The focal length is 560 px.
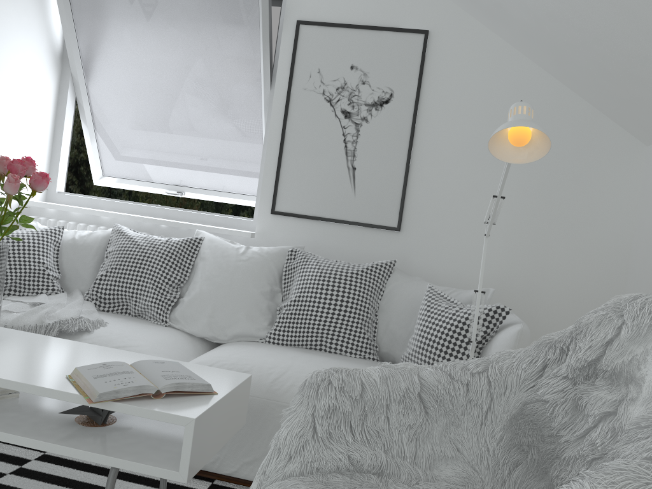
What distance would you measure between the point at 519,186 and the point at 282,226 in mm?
1276

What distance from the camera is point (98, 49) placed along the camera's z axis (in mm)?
3427

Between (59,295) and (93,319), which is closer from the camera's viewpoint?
(93,319)

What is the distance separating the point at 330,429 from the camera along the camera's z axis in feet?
4.16

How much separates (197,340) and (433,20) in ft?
6.66

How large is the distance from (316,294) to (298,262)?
246mm

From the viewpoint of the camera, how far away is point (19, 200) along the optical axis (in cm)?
169

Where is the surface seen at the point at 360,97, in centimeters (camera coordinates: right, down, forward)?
(19, -79, 304)

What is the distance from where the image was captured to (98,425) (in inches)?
62.0

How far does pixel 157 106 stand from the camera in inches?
139

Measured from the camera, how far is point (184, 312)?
261cm

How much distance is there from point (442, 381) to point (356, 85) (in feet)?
6.76

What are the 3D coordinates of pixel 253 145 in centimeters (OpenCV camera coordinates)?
(-45, -62, 352)

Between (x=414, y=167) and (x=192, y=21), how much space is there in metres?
1.51

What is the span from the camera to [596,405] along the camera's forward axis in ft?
3.79

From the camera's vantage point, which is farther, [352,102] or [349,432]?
[352,102]

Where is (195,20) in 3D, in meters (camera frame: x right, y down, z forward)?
(-0.74, -1.27, 3.20)

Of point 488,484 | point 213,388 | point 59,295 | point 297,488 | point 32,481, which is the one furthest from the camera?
point 59,295

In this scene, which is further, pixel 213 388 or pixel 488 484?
pixel 213 388

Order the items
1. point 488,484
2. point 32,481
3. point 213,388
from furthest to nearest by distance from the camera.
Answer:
1. point 32,481
2. point 213,388
3. point 488,484

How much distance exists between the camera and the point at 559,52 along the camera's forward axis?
2.59 meters

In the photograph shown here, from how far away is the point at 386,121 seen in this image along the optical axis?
3.02m

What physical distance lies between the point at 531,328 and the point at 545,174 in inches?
31.3
